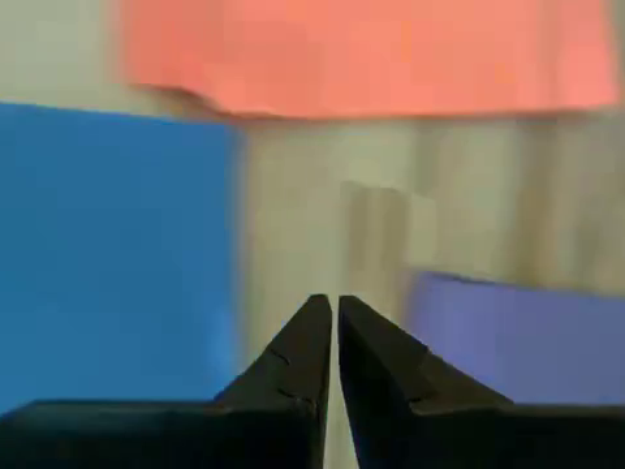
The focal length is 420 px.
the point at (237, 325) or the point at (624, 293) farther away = the point at (624, 293)
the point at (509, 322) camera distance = 229 mm
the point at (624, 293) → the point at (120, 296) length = 307 mm
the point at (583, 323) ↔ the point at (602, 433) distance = 271 mm
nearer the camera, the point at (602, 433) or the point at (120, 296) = the point at (602, 433)
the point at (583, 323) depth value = 264 mm
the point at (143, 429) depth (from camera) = 34 mm
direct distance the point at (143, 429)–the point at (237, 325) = 122 mm
